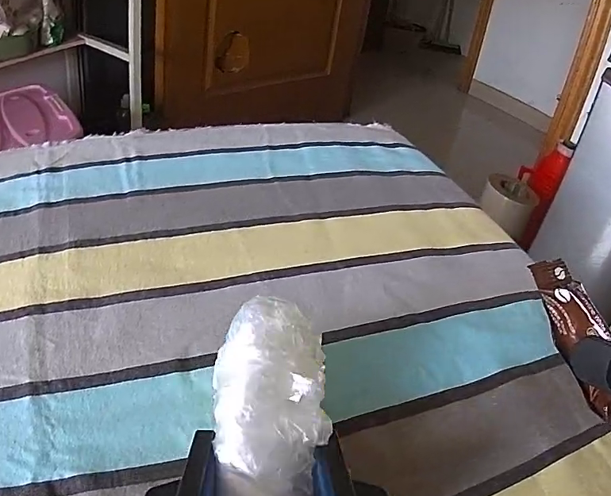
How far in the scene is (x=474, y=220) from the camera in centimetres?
36.8

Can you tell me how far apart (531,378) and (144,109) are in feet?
3.618

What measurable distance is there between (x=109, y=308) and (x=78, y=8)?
1.203m

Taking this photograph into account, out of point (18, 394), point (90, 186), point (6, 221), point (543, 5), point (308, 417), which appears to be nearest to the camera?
point (308, 417)

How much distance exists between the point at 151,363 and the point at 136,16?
3.023ft

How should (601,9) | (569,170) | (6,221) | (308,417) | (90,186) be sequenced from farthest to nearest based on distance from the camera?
(601,9)
(569,170)
(90,186)
(6,221)
(308,417)

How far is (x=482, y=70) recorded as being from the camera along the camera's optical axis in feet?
8.076

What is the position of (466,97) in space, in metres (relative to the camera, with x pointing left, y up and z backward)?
(-0.890, 0.848, -2.507)

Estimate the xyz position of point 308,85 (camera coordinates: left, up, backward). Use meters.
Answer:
(-0.015, 0.544, -1.566)

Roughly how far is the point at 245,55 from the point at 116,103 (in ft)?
1.279

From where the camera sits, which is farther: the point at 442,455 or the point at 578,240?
the point at 578,240

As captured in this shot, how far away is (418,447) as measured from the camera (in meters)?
0.202

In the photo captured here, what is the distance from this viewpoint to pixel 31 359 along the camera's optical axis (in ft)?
0.664

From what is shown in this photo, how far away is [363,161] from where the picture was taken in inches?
16.32

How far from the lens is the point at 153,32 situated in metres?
1.103

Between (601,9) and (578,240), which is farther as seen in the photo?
(601,9)

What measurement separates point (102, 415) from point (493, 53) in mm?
2701

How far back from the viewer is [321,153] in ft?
1.351

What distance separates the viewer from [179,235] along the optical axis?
0.296 meters

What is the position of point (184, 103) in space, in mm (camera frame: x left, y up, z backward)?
(318, 398, -1254)

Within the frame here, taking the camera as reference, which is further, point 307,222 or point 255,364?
point 307,222

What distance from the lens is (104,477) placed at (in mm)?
165

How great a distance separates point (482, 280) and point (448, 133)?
1.804 metres
